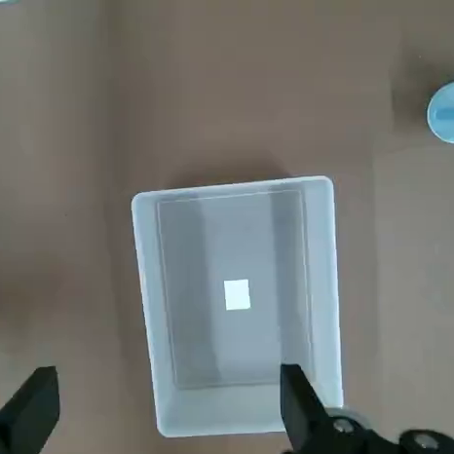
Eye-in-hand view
(1) Before grasping the small white label at pixel (x=236, y=289), does the gripper need to go left? Return JSON.
Solution: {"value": false}
(2) How far is it, along the gripper's heading, from the fingertips to the small white label at pixel (x=236, y=289) in m? Return JSON.
Solution: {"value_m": 0.403}
